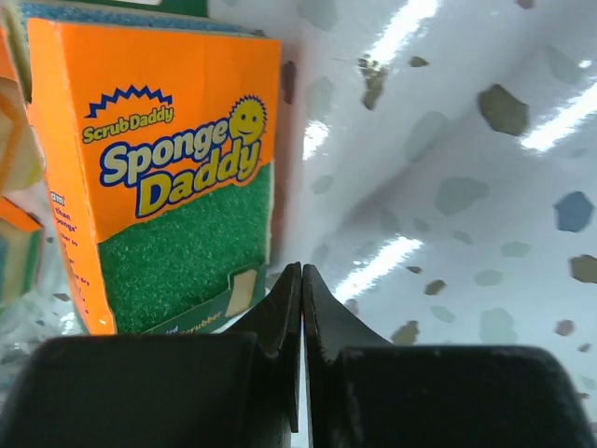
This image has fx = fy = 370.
(1) Which has the larger depth value, pixel x=118, y=77 or pixel x=401, y=120?
Solution: Pixel x=401, y=120.
(2) Which has the larger depth value, pixel x=478, y=32 or pixel x=570, y=357?
Solution: Pixel x=570, y=357.
(3) Which has the larger depth value, pixel x=284, y=59 or pixel x=532, y=27?
Solution: Pixel x=284, y=59.
(4) What's the as-the-crow-flies distance from pixel x=401, y=120 to pixel x=570, y=357? A rough figure will do. Say it as you would aloud.
Solution: Twelve centimetres.
(5) How far from the camera would you say pixel x=5, y=191 is? A rough figure will do. Say it as you would aloud.
Solution: Nineteen centimetres.
(6) Roughly how far is pixel x=532, y=27 from pixel x=284, y=59 in the actual scene? A rough figure will do. Say it as you would aloud.
Solution: Nine centimetres.
